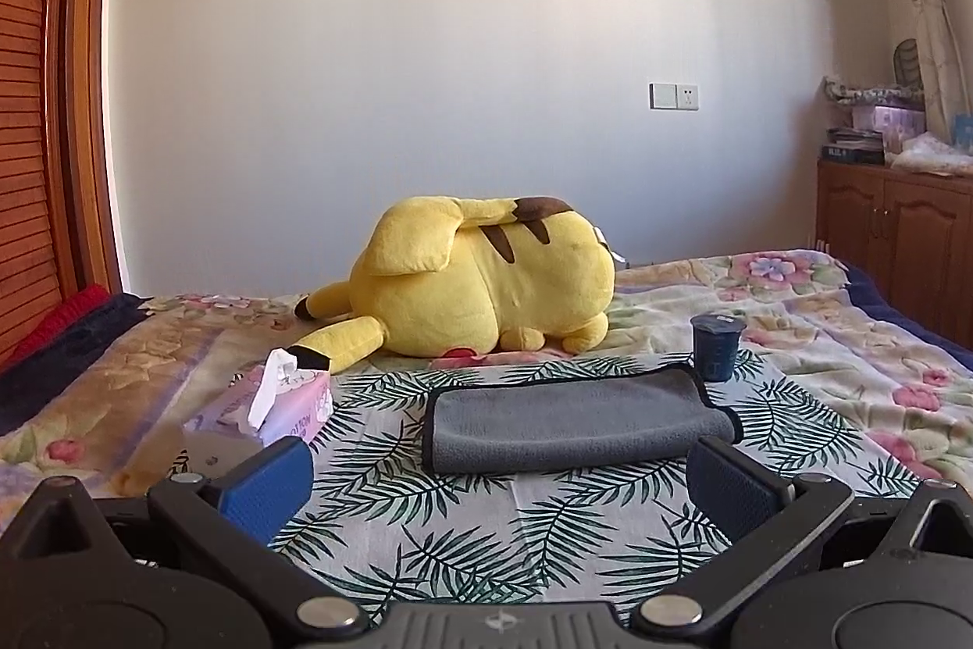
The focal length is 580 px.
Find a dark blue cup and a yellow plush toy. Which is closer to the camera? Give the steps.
Dark blue cup: pixel (717, 334), depth ≈ 64.9 cm
Yellow plush toy: pixel (482, 275), depth ≈ 82.5 cm
Depths: 64.9 < 82.5
Closer: dark blue cup
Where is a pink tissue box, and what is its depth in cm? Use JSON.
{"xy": [214, 443], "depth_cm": 45.4}
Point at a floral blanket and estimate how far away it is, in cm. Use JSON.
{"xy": [899, 398], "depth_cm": 61.4}
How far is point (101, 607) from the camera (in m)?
0.05
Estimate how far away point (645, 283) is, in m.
1.11
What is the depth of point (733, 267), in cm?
114.5
